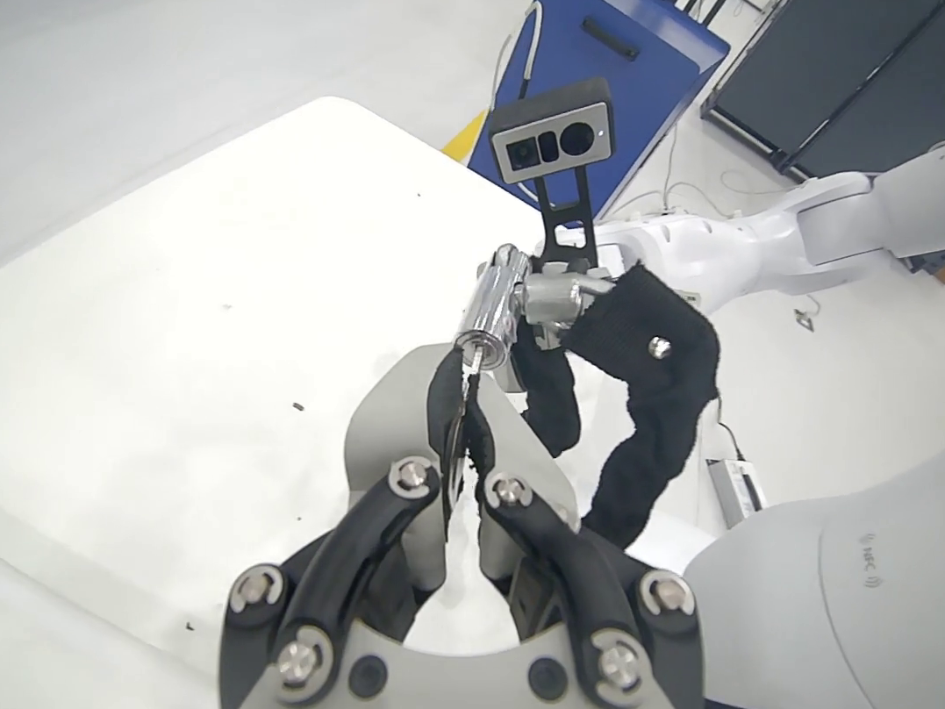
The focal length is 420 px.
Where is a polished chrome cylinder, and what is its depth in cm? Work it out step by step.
Pixel: (488, 326)
Edge pixels: (472, 299), (519, 315)
Span in the image = sqrt((519 - 472)^2 + (315 - 299)^2) = 50 px
Real span: about 1.7 cm
Depth = focal length * real span / span in the image = 420 * 1.7 / 50 = 14.3 cm
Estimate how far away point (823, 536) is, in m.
0.309
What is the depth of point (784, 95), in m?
3.081
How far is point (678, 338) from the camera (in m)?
0.145
